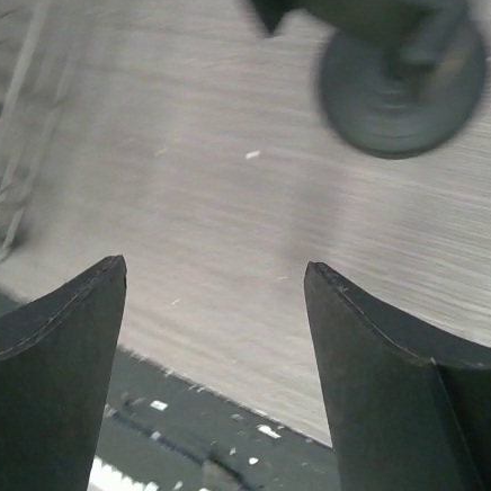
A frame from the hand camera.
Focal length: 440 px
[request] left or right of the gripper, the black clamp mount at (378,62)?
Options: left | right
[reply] right
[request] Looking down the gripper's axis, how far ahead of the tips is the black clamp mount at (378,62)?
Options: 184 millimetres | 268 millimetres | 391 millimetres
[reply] 184 millimetres
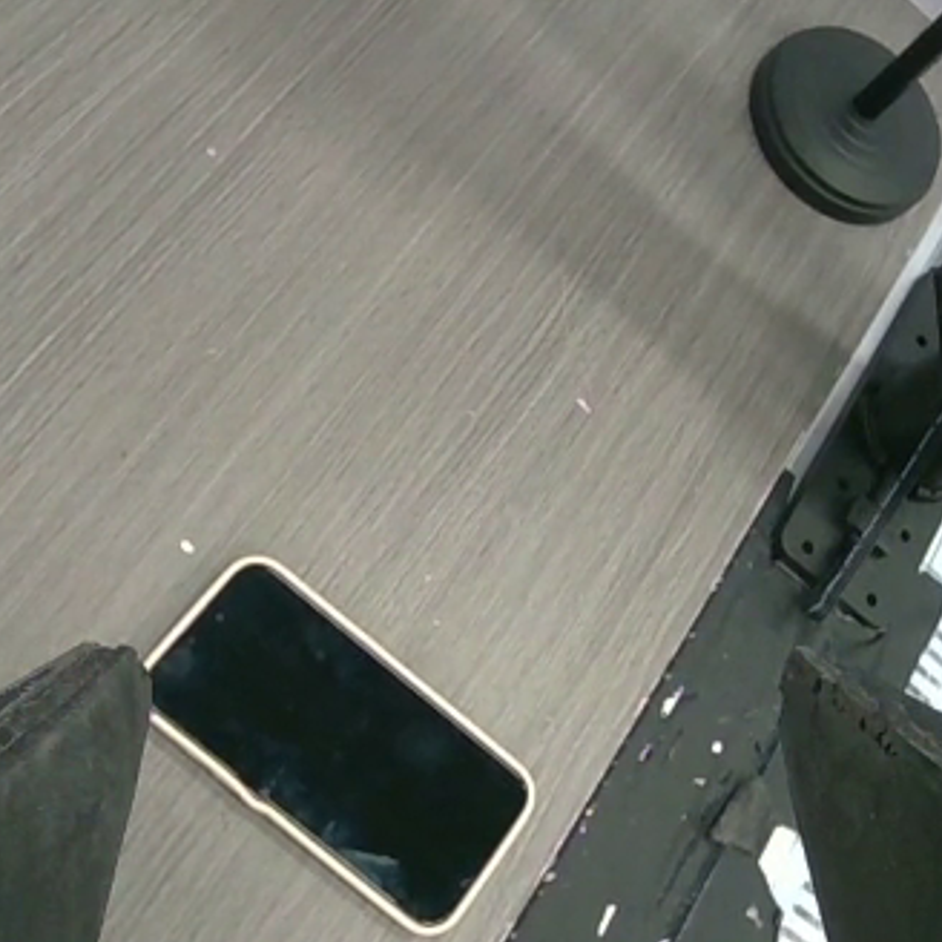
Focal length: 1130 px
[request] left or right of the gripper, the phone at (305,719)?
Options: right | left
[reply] left
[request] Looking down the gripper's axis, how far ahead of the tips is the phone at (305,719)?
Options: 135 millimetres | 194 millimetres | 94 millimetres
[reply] 135 millimetres
